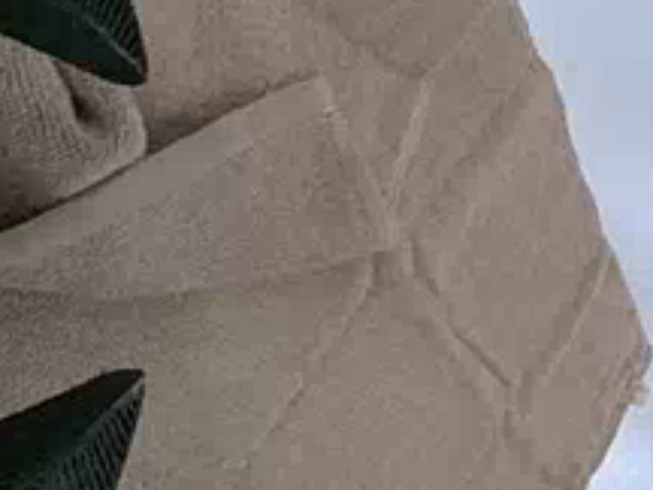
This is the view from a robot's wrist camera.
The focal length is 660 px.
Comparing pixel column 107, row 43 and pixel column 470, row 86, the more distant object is pixel column 470, row 86.
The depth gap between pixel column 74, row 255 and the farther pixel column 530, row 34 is 149 millimeters.
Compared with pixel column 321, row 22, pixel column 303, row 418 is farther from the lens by 57 millimeters.
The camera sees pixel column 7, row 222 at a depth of 234 millimeters.
